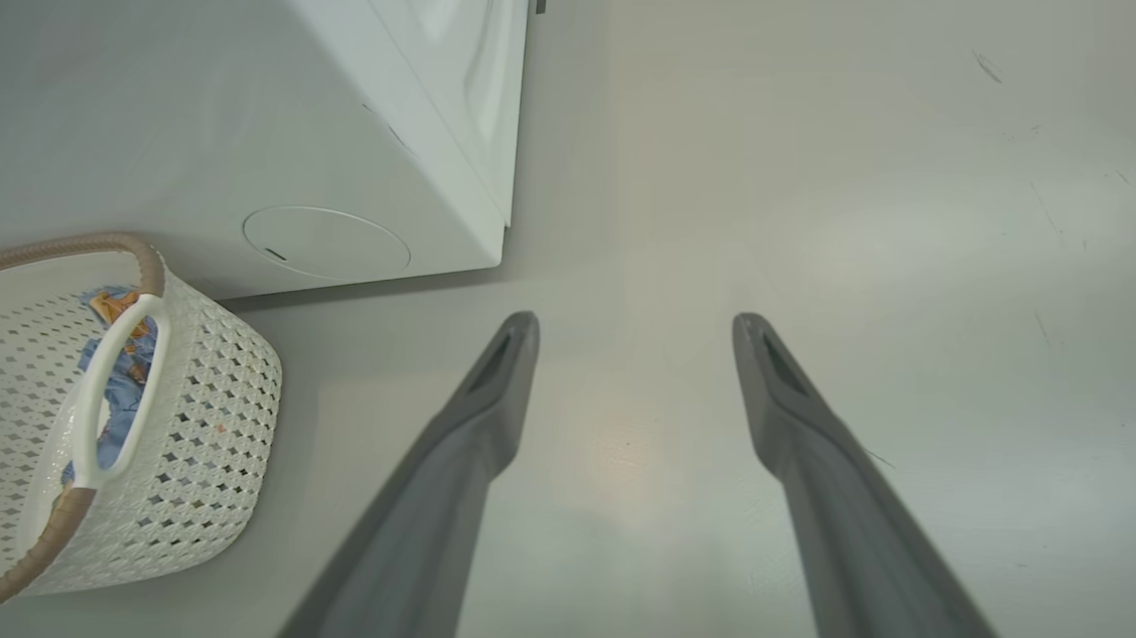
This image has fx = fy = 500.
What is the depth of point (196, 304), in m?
0.344
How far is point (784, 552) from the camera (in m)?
0.311
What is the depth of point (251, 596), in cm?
35.6
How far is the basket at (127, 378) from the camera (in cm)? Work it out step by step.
Actual span ≈ 22.4 cm
Edges: (127, 233), (127, 583)
Span in the image = 583 − 233 = 350 px
Distance from the camera = focal length × actual span / span in the image = 500 × 22.4 / 350 = 32.0 cm
